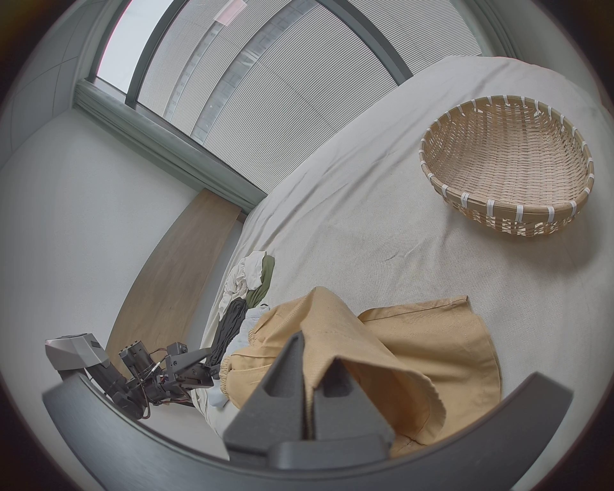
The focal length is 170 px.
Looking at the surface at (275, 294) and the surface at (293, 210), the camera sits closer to the surface at (275, 294).
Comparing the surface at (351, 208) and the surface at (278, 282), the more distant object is the surface at (278, 282).
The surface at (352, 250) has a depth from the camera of 33.7 centimetres.
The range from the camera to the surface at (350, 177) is 48.6 centimetres.
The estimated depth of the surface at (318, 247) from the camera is 43.5 centimetres.
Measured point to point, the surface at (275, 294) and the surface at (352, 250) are 26.5 centimetres apart.
